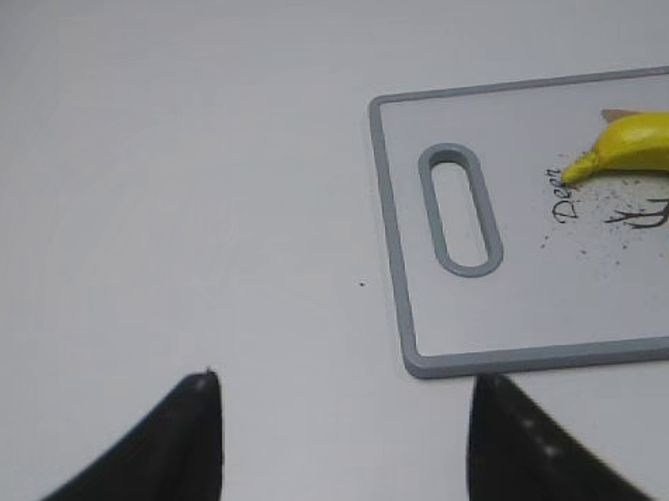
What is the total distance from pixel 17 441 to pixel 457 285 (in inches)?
9.96

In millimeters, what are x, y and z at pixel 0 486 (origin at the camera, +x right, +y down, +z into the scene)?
(-168, 119, 351)

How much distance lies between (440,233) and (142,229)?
192 millimetres

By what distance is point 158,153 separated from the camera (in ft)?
1.62

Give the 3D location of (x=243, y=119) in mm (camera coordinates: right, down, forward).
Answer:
(-67, -97, 508)

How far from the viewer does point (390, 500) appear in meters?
0.33

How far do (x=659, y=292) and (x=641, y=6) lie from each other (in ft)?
0.94

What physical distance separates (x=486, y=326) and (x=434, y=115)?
17.6 cm

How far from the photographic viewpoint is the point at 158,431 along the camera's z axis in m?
0.10

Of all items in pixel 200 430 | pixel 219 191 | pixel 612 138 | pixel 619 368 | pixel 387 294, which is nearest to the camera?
pixel 200 430

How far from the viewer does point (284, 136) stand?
1.624 ft

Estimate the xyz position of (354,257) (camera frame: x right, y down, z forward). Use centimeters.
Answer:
(1.3, 0.4, 42.4)

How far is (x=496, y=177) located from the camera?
1.478 feet

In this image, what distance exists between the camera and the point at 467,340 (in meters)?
0.38

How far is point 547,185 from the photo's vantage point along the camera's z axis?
0.44m

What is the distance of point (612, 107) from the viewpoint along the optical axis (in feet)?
1.59

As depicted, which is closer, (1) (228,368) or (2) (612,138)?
(1) (228,368)

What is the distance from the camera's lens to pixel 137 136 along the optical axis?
0.51m

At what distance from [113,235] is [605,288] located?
303 mm

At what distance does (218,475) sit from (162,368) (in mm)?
282

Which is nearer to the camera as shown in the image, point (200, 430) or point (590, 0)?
point (200, 430)

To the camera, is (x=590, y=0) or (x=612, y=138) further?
(x=590, y=0)

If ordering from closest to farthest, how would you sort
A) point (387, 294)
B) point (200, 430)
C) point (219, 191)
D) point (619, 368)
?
point (200, 430), point (619, 368), point (387, 294), point (219, 191)
